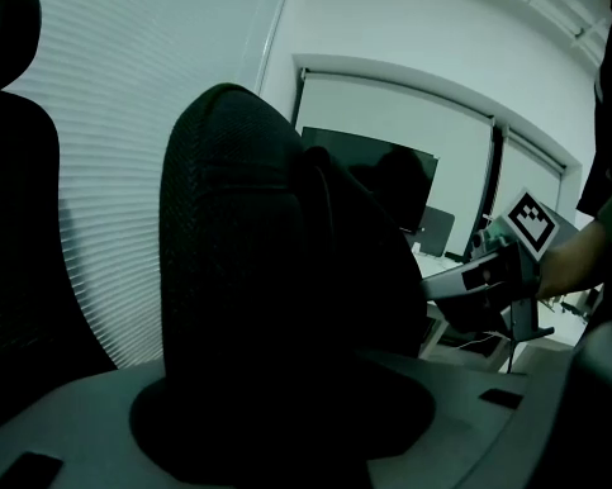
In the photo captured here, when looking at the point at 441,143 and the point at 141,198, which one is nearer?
the point at 141,198

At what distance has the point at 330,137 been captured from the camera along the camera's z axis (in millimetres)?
844

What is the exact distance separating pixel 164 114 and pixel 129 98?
0.114 metres

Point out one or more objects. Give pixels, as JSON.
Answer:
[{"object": "black bag", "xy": [255, 307]}]

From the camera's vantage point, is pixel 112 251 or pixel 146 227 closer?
pixel 112 251

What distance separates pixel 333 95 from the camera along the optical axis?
3.674 feet

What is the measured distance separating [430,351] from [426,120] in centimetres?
156.7

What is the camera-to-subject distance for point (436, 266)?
2.688ft

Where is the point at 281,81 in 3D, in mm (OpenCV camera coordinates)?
(-116, -975, 944)

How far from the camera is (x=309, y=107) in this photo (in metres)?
1.157

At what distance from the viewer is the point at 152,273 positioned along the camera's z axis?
490mm

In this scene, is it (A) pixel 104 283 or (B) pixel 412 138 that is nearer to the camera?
(A) pixel 104 283

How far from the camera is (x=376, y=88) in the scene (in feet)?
3.508

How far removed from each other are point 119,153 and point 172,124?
0.621 feet

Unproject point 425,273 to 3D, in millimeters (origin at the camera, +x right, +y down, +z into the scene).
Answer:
(459, 105, 682)

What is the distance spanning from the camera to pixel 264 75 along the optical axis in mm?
771

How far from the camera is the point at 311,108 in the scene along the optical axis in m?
1.159

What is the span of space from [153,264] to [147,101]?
0.471 m
